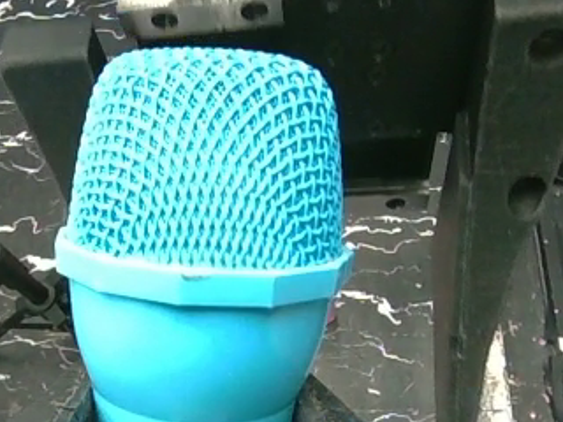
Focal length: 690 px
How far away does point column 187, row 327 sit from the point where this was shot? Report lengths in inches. 3.8
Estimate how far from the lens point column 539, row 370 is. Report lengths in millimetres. 489
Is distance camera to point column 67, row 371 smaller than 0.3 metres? no
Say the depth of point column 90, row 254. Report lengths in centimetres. 9.7
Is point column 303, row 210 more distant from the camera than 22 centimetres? no
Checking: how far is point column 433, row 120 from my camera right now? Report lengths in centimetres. 17.5
